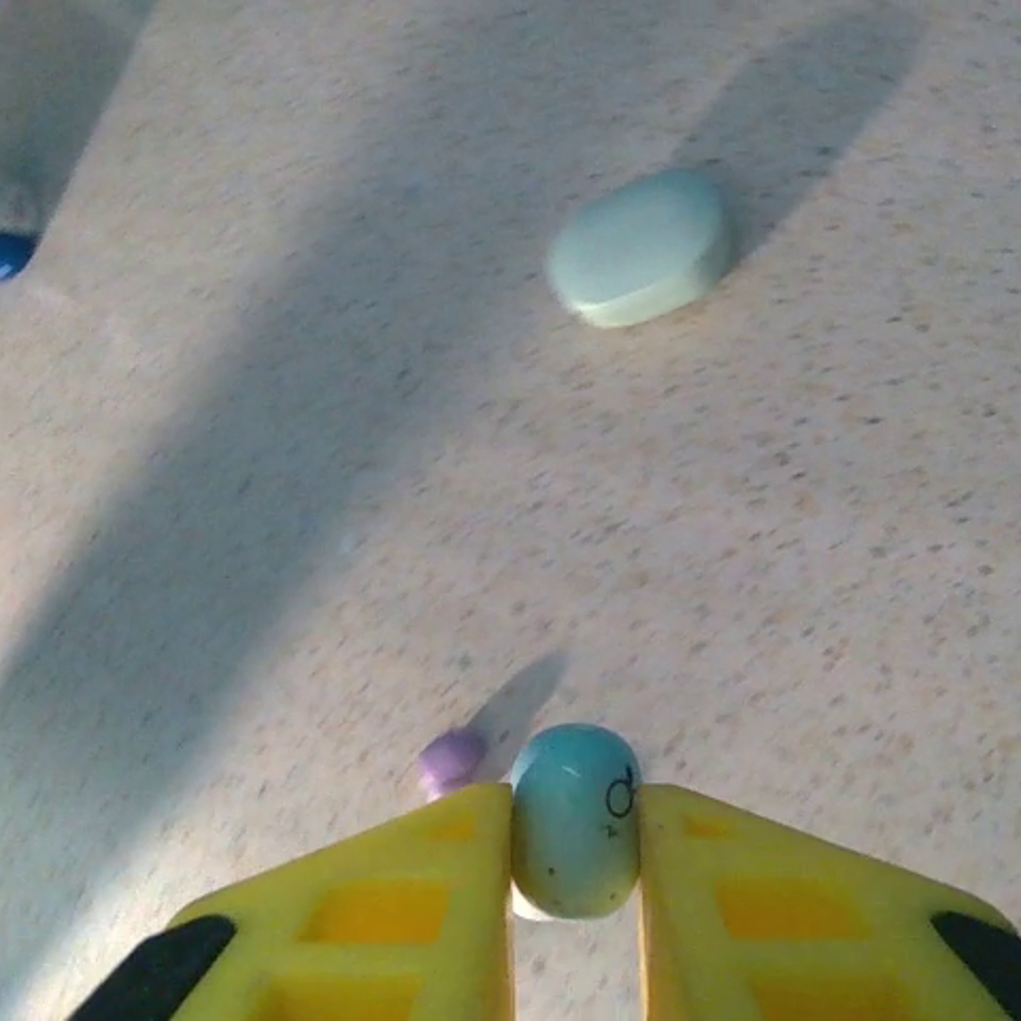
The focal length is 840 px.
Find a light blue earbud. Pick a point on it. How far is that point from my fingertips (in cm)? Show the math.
Where the fingertips would meet: at (577, 828), depth ≈ 9.3 cm
Light blue earbud: at (575, 819), depth ≈ 8.7 cm
Forward = object depth - fingertip depth = 8.7 - 9.3 = -0.6 cm
Right of the fingertips ≈ 0.0 cm
Down from the fingertips ≈ -0.3 cm
Total distance = sqrt(forward^2 + right^2 + down^2) = sqrt((-0.6)^2 + 0.0^2 + (-0.3)^2) = 0.7 cm
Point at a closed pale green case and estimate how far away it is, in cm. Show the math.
Location: (641, 245)
Edges: (555, 295), (726, 209)
Size in pixels = sqrt((726 - 555)^2 + (295 - 209)^2) = 191 px
True size ≈ 6.0 cm
Depth = focal length * true size / size in pixels = 840 * 6.0 / 191 = 26.4 cm
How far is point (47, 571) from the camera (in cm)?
39.6
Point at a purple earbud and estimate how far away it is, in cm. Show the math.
Location: (449, 760)
Edges: (422, 773), (487, 746)
Size in pixels = sqrt((487 - 422)^2 + (773 - 746)^2) = 70 px
True size ≈ 2.2 cm
Depth = focal length * true size / size in pixels = 840 * 2.2 / 70 = 26.4 cm
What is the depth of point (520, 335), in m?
0.308
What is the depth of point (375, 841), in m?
0.076
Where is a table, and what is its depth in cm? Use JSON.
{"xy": [902, 532], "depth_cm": 23.3}
